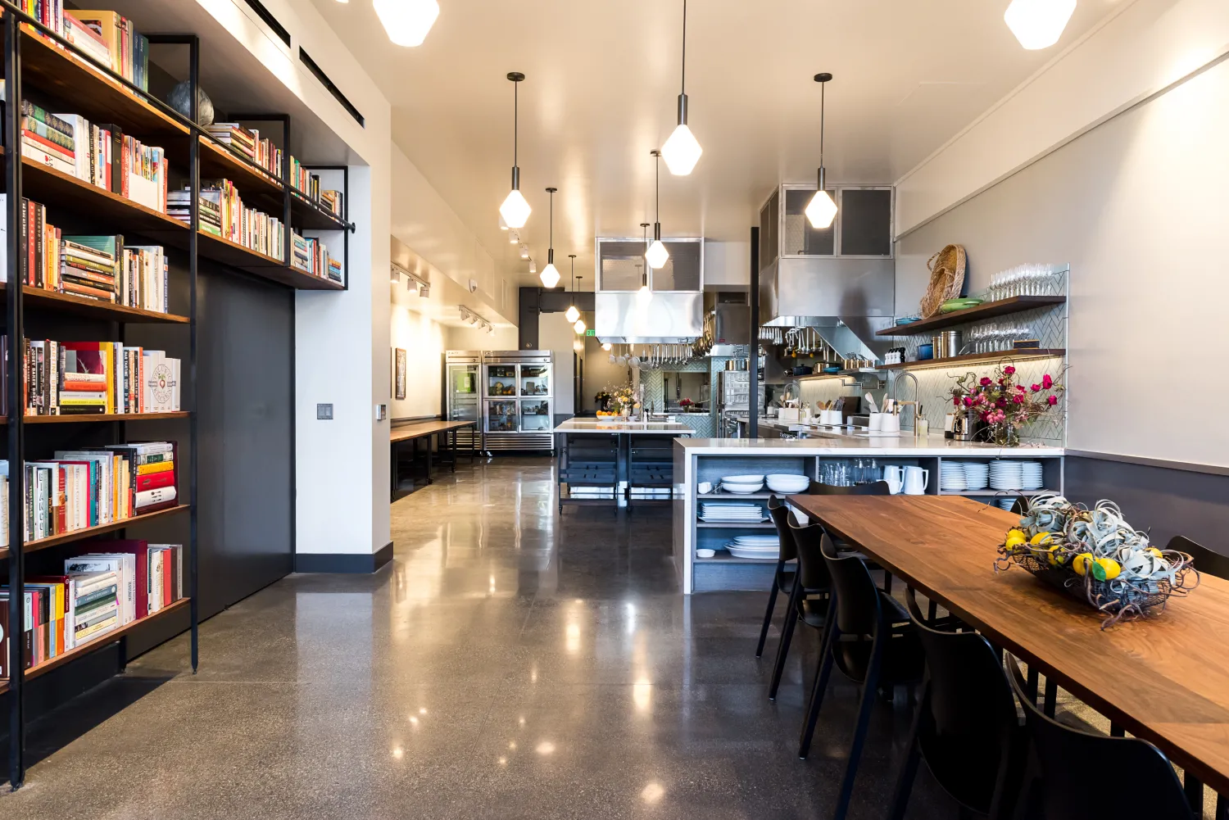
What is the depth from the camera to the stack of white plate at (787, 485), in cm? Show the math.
Edges: (765, 484), (809, 484)
Real size parallel to the image plane ≈ 27.3 cm
Size in the image = 809 - 765 = 44 px
Focal length ≈ 650 px
Depth = focal length * real size / size in the image = 650 * 27.3 / 44 = 403.3 cm
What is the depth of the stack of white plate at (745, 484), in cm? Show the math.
Edges: (720, 484), (763, 484)
Real size parallel to the image plane ≈ 27.0 cm
Size in the image = 763 - 720 = 43 px
Depth = focal length * real size / size in the image = 650 * 27.0 / 43 = 408.1 cm
